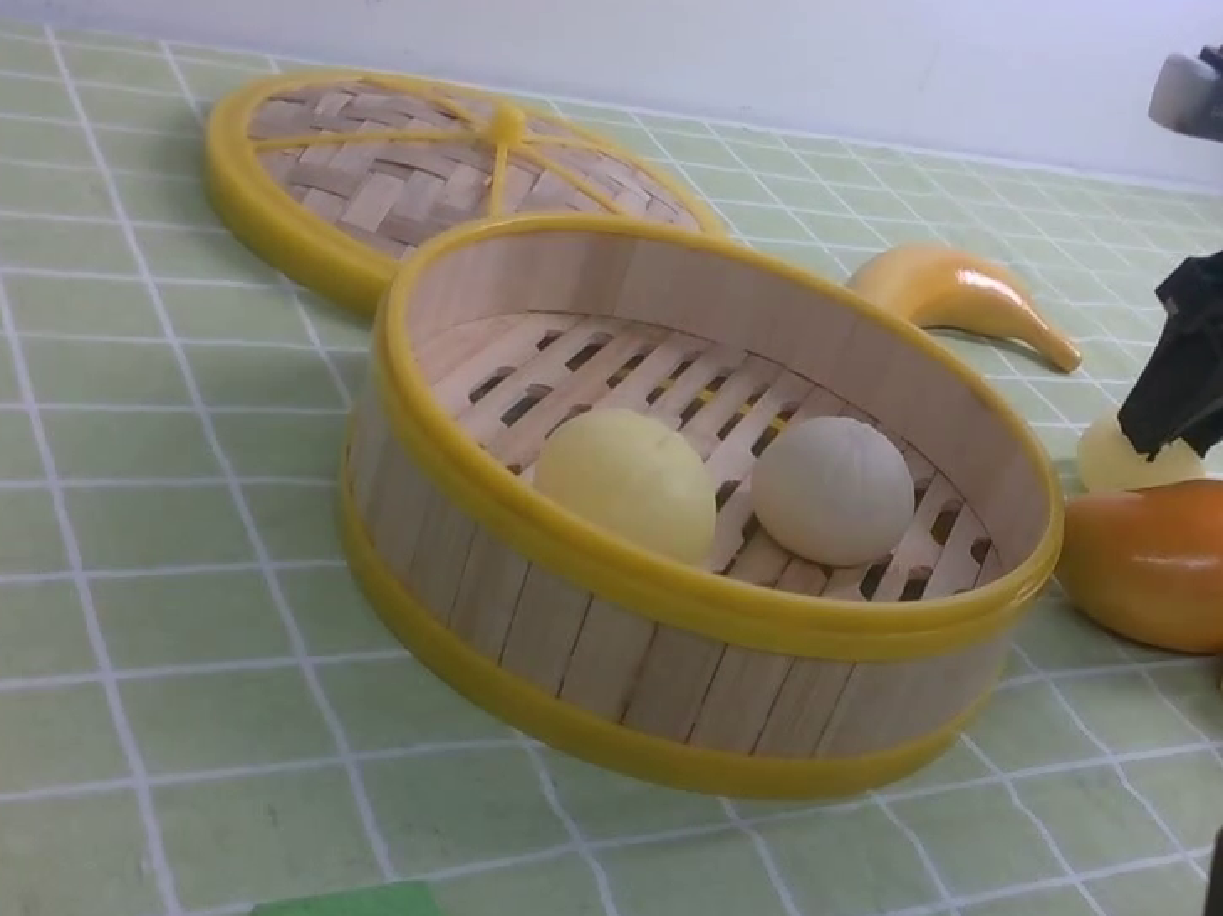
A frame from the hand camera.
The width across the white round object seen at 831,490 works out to 0.049 m.
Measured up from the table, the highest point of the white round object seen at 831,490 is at 0.067 m.
